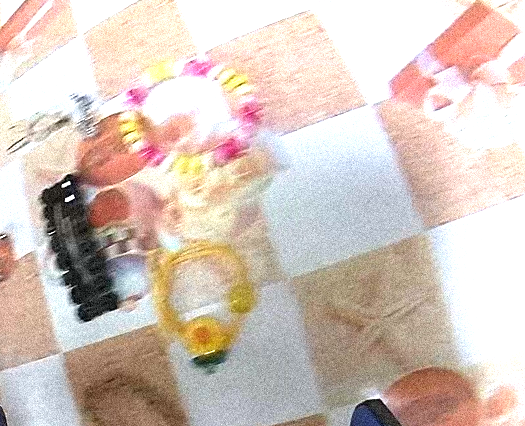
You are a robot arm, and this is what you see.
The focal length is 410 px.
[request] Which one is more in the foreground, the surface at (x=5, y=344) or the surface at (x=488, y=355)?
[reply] The surface at (x=488, y=355).
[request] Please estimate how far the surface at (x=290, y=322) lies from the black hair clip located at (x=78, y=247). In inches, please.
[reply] 4.5 in.
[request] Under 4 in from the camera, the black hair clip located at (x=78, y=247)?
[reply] Nope.
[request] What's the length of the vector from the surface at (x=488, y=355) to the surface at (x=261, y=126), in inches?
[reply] 5.9 in.
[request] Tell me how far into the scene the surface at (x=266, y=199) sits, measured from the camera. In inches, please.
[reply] 7.5 in.
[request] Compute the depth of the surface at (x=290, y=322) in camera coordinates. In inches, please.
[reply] 7.1 in.
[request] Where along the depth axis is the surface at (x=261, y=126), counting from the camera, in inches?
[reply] 7.8 in.
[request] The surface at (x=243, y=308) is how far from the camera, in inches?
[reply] 7.2 in.
